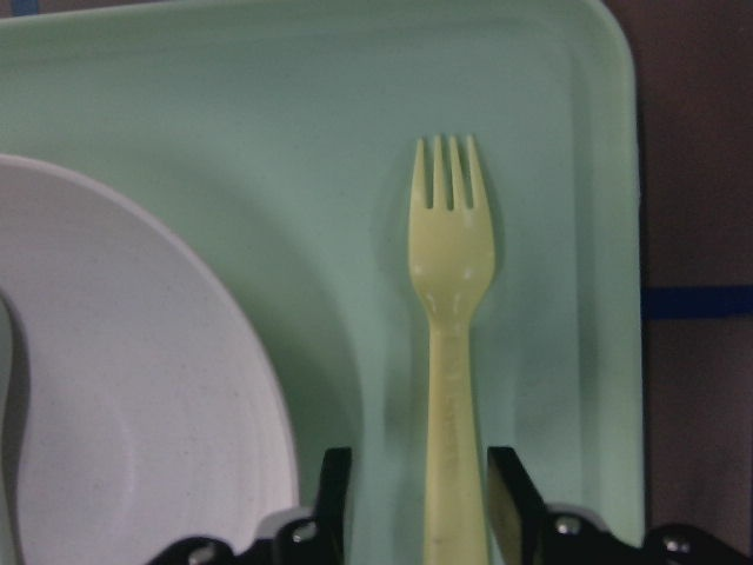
In the end effector's frame, what's the up/down move from the current aim to the fork near <451, 241>? (in inches) Answer in JSON. Positive means up.
=> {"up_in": 2.7}
I need to point straight at the plate near <147, 434>. How much left/right, how much up/down? (in inches) Answer in JSON. Positive means right and up.
=> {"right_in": -3.5, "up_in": 0.2}
how far left or right do the fingers have to go to be in line with the fork near <451, 241>
(in inches) Answer in JSON. Positive means right.
=> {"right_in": 0.4}
How far must the jaws travel forward to reach the level of the fork near <451, 241>? (in inches) Answer in JSON.
=> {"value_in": 0.5}
